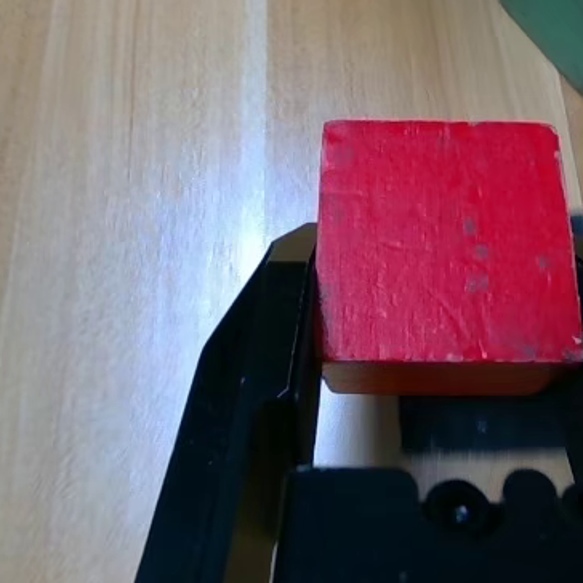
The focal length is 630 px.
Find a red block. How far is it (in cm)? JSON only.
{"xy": [449, 244], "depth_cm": 11.0}
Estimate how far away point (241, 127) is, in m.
0.181
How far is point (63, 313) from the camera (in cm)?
16.5
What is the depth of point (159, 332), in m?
0.161
